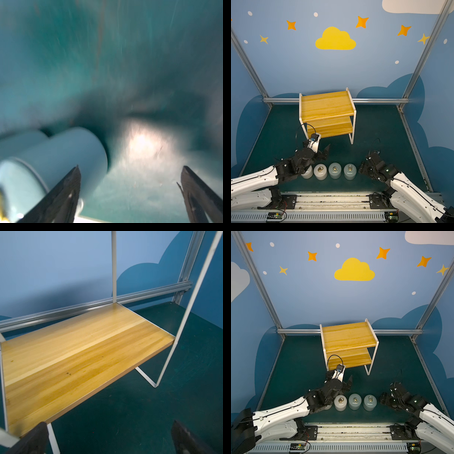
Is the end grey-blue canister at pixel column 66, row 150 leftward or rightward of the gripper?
Left.
